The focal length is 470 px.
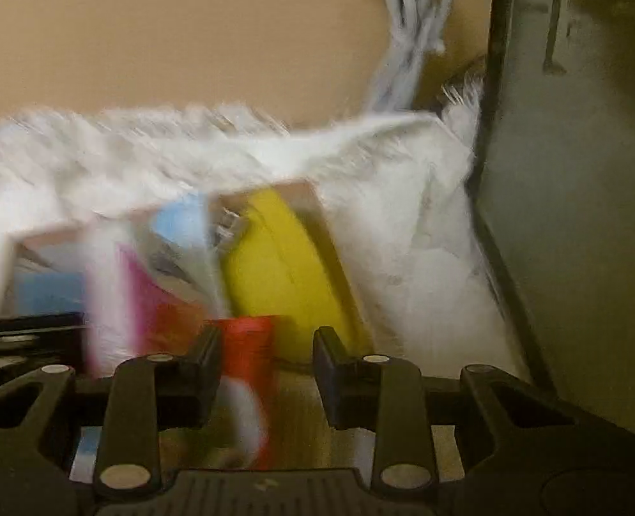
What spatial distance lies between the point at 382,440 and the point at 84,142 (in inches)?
12.46

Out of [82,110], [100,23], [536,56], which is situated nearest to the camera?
[536,56]

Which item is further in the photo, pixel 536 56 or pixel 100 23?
pixel 100 23

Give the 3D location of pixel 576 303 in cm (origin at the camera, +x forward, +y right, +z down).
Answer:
(22.6, 13.8, 2.6)

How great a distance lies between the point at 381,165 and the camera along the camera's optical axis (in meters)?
0.333

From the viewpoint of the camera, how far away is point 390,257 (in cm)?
30.2

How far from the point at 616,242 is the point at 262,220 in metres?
0.181

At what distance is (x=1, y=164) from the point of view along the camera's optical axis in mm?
294

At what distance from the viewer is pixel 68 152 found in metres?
0.306

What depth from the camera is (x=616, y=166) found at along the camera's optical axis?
0.658 feet

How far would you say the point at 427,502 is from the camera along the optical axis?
0.057 metres

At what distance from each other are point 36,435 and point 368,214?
0.288 metres

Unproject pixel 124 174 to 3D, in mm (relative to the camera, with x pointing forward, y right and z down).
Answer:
(329, -143, -61)

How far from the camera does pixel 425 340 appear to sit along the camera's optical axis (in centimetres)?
26.4

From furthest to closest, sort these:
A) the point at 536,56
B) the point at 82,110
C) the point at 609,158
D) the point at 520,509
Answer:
the point at 82,110, the point at 536,56, the point at 609,158, the point at 520,509

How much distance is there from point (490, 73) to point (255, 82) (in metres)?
0.172

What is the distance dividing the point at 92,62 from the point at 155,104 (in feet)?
0.200

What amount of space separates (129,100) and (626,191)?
0.342 m

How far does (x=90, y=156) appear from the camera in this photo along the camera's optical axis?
0.312 metres

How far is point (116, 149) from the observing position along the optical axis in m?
0.317

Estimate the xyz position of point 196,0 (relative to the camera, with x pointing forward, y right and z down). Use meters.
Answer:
(0.287, -0.081, -0.177)

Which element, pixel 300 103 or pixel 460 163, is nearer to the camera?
pixel 460 163
